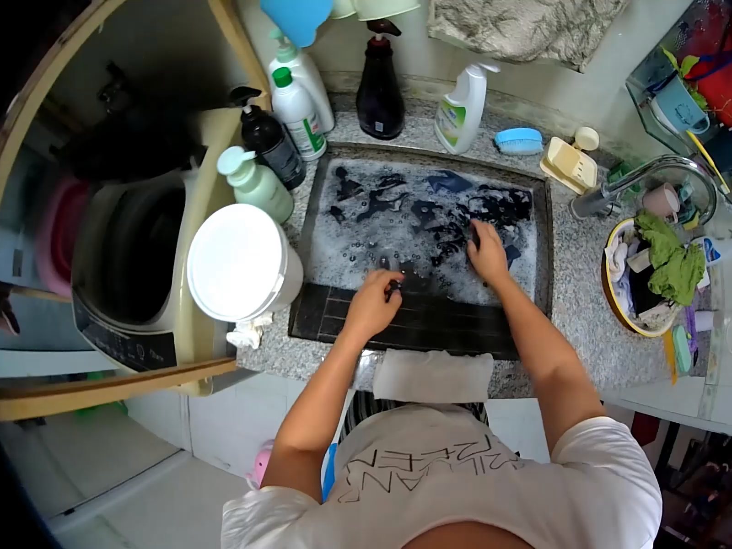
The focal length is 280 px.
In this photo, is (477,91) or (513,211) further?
(513,211)

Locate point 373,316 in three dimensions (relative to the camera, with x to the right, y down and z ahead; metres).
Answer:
(0.011, 0.061, 0.409)

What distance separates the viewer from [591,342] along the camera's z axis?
1.453 ft

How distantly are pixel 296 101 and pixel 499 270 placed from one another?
0.443 meters

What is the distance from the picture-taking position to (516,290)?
41.6cm

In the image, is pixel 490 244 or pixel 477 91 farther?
pixel 490 244

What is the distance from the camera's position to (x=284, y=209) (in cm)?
49.0

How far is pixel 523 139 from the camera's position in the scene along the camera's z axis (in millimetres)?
462

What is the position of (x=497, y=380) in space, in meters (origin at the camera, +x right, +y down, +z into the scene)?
(0.236, 0.196, 0.448)

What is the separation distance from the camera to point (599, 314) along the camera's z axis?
1.478 feet

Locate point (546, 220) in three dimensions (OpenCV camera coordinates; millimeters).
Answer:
(389, -121, 515)

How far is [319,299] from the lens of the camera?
0.565m

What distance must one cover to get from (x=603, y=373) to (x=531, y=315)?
32.2 centimetres

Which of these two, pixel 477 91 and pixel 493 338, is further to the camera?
pixel 493 338

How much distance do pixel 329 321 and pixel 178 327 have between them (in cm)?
29.0

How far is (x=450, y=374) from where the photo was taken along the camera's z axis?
1.481 ft

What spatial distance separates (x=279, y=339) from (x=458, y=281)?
0.376 meters

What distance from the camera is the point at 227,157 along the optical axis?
33.7cm

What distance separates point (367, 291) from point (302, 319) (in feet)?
0.566

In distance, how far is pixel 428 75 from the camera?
0.422 meters

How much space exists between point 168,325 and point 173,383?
10.8 centimetres
